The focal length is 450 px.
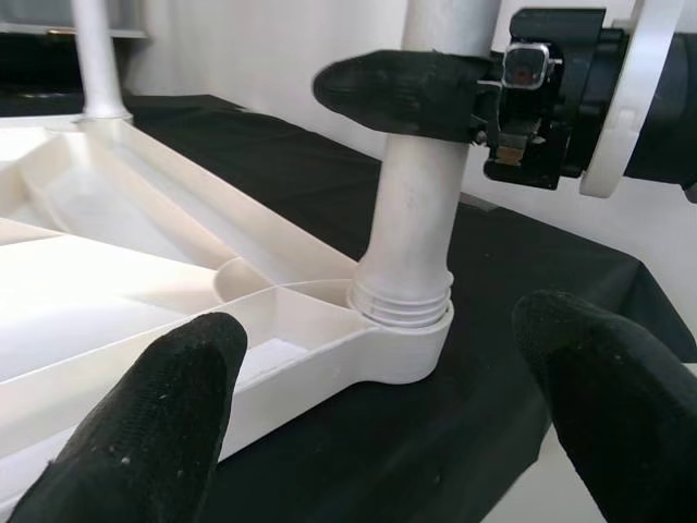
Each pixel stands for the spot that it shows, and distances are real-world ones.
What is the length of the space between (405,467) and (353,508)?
0.110ft

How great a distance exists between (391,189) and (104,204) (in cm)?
27.0

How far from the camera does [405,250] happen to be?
21.6 centimetres

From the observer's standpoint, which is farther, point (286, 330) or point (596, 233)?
point (596, 233)

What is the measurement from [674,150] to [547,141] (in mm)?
38

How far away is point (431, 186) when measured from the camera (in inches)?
7.68

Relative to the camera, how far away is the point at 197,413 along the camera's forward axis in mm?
71

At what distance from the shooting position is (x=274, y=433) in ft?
0.677

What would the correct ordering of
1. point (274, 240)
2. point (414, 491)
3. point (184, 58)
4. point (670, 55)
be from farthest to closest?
1. point (184, 58)
2. point (274, 240)
3. point (414, 491)
4. point (670, 55)

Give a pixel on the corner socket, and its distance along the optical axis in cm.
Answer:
(405, 354), 22.7 cm

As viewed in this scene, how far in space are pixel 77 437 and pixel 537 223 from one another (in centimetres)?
52.5

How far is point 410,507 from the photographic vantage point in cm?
20.0

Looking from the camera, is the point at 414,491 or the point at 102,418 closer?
the point at 102,418

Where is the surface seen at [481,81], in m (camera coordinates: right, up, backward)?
(0.047, 0.064, -0.156)

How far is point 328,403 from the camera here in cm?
22.8

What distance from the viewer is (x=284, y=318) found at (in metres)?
0.239

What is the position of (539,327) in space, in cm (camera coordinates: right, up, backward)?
(3.8, -1.3, -8.8)

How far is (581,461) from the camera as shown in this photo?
0.075m
